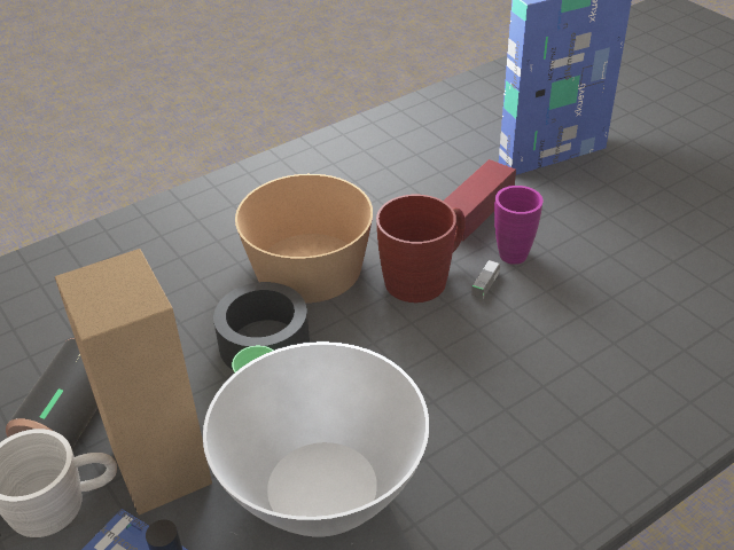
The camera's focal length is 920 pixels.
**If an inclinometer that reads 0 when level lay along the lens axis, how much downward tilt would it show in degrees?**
Approximately 41 deg.

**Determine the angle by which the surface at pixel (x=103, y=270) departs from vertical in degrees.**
Approximately 90 deg.

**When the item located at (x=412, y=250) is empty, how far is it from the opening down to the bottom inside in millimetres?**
Approximately 91 mm.

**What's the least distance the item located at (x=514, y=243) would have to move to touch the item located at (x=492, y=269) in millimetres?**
Approximately 18 mm.

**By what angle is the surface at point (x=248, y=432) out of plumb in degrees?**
Approximately 27 deg.

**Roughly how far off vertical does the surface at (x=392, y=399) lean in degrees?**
Approximately 23 deg.

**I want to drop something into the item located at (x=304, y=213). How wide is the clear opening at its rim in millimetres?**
Approximately 158 mm.

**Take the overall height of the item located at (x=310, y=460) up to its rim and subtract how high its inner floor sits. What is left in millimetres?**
Approximately 96 mm.

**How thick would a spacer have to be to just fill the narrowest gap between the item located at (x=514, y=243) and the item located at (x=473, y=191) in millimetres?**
Approximately 40 mm.

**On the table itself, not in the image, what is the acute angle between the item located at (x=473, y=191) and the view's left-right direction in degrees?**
Approximately 53 deg.

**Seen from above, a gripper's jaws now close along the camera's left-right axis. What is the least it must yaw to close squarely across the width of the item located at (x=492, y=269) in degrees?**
Approximately 29 deg.

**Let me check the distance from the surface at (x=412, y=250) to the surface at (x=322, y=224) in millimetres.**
Approximately 191 mm.

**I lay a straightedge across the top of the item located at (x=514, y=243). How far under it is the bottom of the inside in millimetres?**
Approximately 85 mm.

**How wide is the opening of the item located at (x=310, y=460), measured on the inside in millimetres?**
Approximately 197 mm.

